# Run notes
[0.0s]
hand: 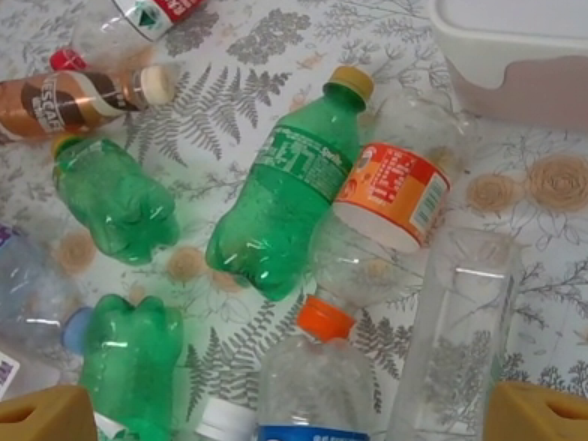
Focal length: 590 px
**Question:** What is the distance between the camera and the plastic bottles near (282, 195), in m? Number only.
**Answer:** 0.359

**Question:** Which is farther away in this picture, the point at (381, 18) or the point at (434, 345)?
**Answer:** point at (381, 18)

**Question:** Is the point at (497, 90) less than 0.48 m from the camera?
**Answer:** Yes.

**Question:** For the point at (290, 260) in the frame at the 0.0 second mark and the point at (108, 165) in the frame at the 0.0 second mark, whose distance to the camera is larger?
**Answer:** point at (108, 165) in the frame at the 0.0 second mark

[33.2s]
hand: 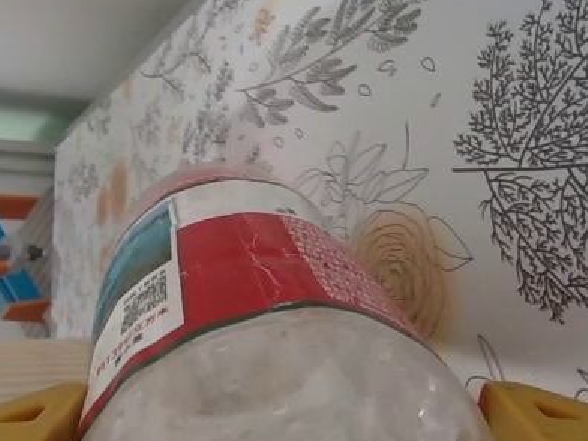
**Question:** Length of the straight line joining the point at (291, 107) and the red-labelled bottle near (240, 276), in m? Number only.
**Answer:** 0.124

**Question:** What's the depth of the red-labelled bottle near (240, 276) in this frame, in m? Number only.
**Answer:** 0.085

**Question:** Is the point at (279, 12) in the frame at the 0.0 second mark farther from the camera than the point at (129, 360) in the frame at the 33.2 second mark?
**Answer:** Yes.

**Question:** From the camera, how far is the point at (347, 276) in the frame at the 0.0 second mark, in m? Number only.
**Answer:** 0.333

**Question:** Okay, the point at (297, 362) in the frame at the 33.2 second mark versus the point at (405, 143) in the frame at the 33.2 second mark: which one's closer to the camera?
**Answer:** point at (297, 362) in the frame at the 33.2 second mark

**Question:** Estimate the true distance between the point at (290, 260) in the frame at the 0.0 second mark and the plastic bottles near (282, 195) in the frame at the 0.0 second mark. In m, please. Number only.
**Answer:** 0.039

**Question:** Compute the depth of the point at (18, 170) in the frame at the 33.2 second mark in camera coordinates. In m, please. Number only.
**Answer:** 0.624

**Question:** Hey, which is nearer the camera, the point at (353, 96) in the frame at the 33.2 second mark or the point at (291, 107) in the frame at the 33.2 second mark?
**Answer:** point at (353, 96) in the frame at the 33.2 second mark

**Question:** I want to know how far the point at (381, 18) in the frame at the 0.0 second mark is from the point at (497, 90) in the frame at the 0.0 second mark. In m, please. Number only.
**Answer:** 0.147

